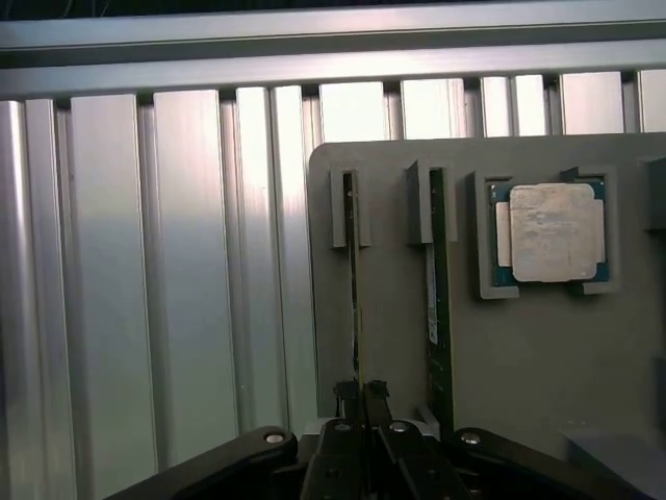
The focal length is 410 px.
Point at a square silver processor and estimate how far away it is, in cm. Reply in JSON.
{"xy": [556, 218], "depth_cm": 17.8}
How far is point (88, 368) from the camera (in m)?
0.194
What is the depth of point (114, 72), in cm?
19.6
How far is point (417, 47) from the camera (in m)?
0.202
